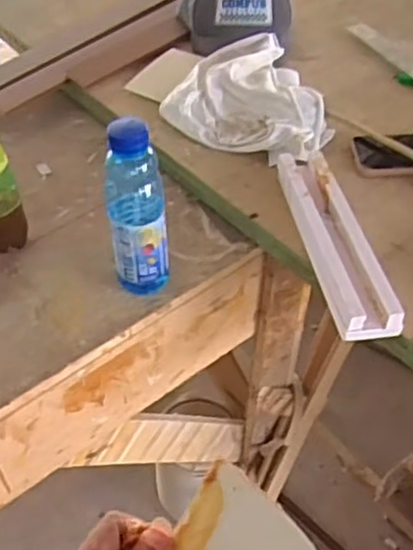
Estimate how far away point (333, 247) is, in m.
0.744
